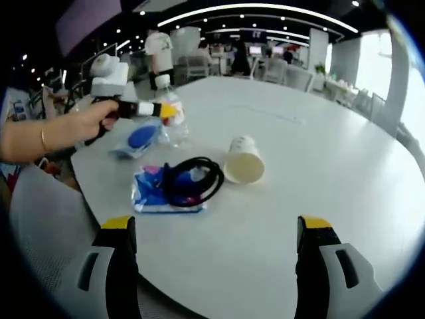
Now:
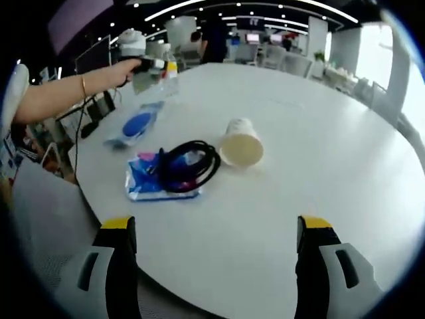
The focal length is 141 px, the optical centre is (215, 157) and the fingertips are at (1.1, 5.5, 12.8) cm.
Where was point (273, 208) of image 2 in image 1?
[275, 221]
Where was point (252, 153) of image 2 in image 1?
[253, 171]
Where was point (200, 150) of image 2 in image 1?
[205, 166]
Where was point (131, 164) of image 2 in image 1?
[137, 177]
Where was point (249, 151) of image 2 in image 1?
[251, 170]
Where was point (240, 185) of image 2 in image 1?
[242, 200]
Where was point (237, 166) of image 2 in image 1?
[240, 183]
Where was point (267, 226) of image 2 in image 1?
[269, 238]
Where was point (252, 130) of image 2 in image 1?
[254, 148]
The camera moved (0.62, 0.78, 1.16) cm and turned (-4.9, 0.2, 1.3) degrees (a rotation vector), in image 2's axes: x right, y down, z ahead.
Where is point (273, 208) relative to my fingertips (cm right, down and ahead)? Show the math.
Same point in image 1: (275, 221)
Lens distortion: too large to triangulate
Depth by eye ≈ 18.7 cm
Right of the camera ≈ 8.7 cm
Down from the camera ≈ 7.6 cm
From the fingertips = (right, down, depth) − fingertips = (8.7, 7.6, 18.7) − (1.1, 5.5, 12.8) = (7.6, 2.1, 5.9) cm
Between the fingers? no
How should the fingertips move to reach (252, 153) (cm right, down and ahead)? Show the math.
Same point in image 1: (253, 171)
Lens distortion: small
With the camera's turn undone = (253, 171) rotated by (4.9, -0.2, -1.3) degrees = (252, 158)
Disparity in y = 158 − 153 = 5 px, too small to triangulate
Depth by eye ≈ 22.1 cm
Right of the camera = (x − centre x) × depth / focal length = (252 − 215) × 22.1 / 141 = 5.8 cm
Down from the camera = (y − centre y) × depth / focal length = (153 − 157) × 22.1 / 141 = -0.6 cm
From the fingertips = (right, down, depth) − fingertips = (5.8, -0.6, 22.1) − (1.1, 5.5, 12.8) = (4.7, -6.1, 9.3) cm
Between the fingers? no
